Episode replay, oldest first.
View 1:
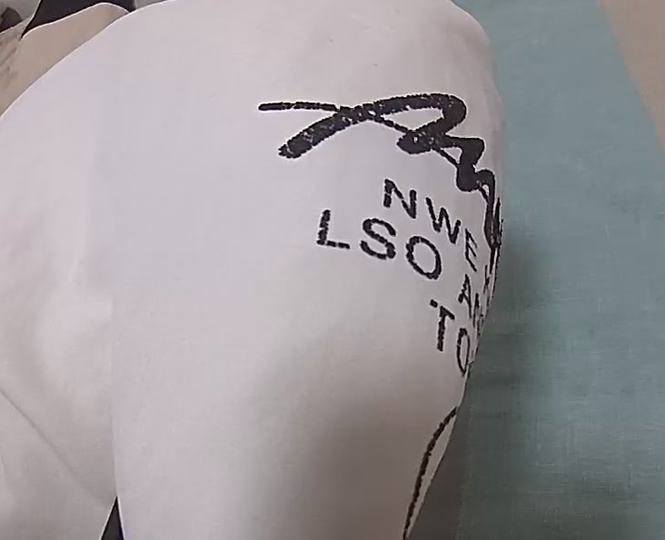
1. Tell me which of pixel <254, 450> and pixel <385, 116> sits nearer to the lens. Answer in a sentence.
Between pixel <254, 450> and pixel <385, 116>, the lens is nearest to pixel <254, 450>.
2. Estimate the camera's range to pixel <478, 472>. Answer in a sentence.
Along the camera's viewing axis, pixel <478, 472> is 27cm out.
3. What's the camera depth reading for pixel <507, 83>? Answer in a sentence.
Seen from the camera, pixel <507, 83> lies at a depth of 41cm.
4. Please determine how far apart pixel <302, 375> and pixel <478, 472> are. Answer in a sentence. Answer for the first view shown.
As the crow flies, pixel <302, 375> to pixel <478, 472> is 23cm.
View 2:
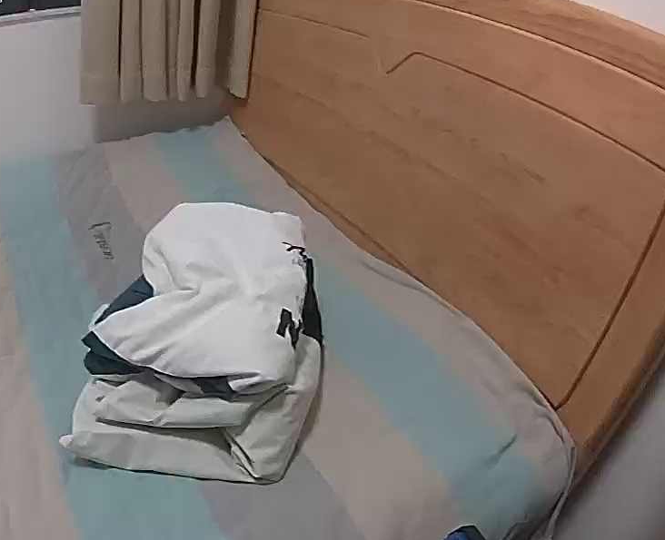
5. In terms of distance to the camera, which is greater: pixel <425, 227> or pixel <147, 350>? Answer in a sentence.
Looking at pixel <425, 227> and pixel <147, 350>, the one further back is pixel <425, 227>.
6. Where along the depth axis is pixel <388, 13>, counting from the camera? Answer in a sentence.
From where the picture was taken, pixel <388, 13> is about 101cm away.
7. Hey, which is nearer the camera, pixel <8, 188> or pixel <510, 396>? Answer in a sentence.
Of pixel <8, 188> and pixel <510, 396>, nearest the camera position is pixel <510, 396>.
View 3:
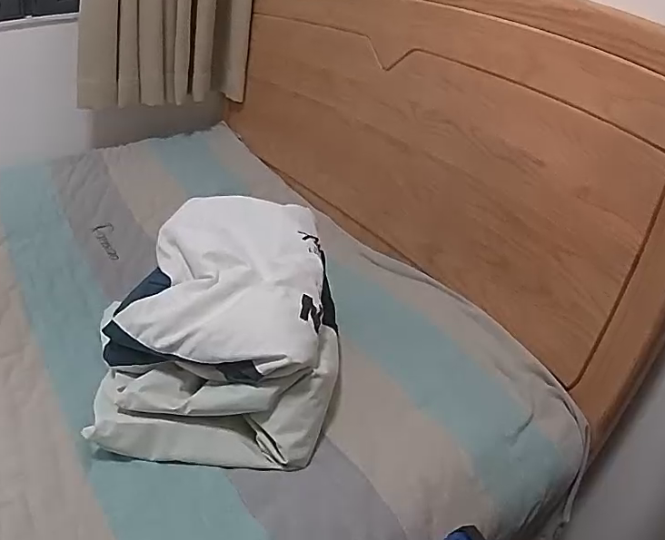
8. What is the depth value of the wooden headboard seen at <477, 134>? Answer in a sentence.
From the lens, the wooden headboard seen at <477, 134> is about 92cm away.
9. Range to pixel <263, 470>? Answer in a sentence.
Pixel <263, 470> appears at a camera distance of 62cm.
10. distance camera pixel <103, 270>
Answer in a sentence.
The depth of pixel <103, 270> is 100cm.
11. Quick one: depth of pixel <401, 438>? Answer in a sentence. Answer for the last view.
Pixel <401, 438> has a depth from the camera of 69cm.
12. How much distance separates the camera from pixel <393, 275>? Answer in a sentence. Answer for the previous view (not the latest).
From the lens, pixel <393, 275> is about 107cm away.
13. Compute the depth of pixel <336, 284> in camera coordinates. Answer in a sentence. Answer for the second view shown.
The z-distance from the camera to pixel <336, 284> is 103cm.
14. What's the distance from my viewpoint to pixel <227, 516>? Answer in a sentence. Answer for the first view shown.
Along the camera's viewing axis, pixel <227, 516> is 7cm out.
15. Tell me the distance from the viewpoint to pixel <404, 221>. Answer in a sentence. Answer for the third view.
Looking through the camera, pixel <404, 221> is about 109cm away.
